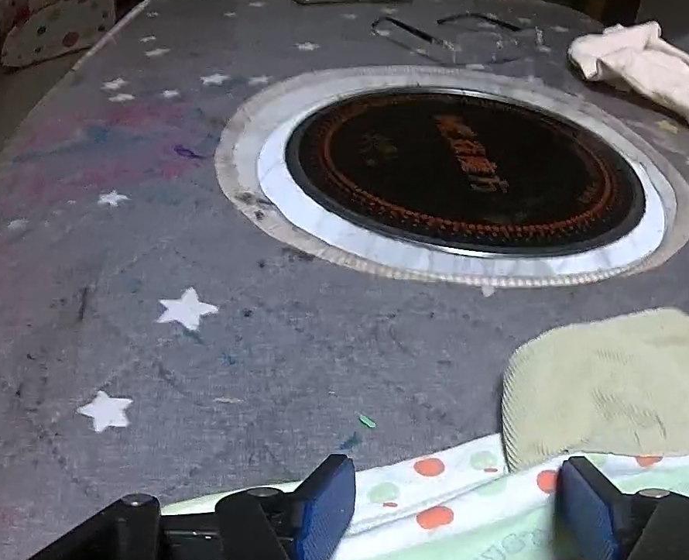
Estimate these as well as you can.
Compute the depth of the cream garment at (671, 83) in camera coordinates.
44 centimetres
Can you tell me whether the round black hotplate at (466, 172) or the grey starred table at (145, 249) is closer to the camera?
the grey starred table
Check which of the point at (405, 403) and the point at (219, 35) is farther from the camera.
the point at (219, 35)
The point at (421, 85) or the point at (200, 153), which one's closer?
the point at (200, 153)
